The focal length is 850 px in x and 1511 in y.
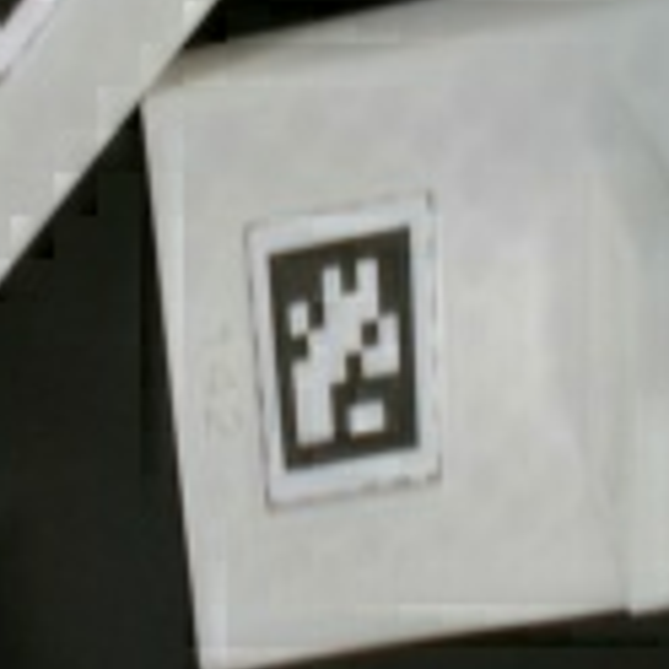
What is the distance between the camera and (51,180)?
11.4 centimetres

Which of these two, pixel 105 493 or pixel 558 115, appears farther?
pixel 105 493

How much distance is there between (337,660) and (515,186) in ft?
0.199

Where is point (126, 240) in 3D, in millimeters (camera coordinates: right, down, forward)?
(-32, -8, 130)

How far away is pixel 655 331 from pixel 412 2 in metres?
0.039

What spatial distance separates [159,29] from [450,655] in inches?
3.22

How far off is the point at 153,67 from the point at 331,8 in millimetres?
27

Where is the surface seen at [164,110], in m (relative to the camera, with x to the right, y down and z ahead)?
(-0.023, -0.017, 0.114)

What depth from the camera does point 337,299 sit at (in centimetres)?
12.2

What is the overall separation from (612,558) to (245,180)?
6.6 centimetres

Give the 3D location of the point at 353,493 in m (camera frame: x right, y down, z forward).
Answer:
(0.003, 0.014, 0.131)

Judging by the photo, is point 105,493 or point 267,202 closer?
point 267,202

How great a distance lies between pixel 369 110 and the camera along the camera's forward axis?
115 millimetres

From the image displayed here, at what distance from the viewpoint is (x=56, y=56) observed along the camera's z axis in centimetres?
11.0

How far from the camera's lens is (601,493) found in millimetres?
126

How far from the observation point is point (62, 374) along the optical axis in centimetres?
13.5

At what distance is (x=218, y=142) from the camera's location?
0.115m

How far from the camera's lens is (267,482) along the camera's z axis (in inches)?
5.11

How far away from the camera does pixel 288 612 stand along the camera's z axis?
0.136m
